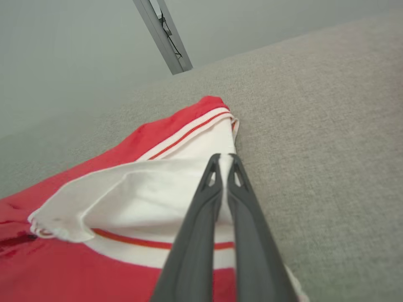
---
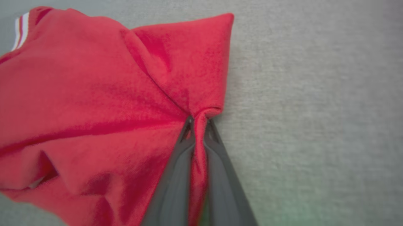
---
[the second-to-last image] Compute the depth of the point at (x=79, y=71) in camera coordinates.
67.4 cm
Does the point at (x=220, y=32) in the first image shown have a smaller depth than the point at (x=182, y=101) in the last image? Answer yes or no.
no
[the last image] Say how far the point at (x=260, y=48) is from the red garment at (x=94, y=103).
12.1 cm
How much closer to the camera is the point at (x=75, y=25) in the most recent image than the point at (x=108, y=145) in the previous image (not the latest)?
13.3 cm
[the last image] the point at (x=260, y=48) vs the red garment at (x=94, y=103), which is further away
the point at (x=260, y=48)
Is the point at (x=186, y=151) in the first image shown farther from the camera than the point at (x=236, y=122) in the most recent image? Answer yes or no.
yes
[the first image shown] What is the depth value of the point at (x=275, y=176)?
13.4 cm
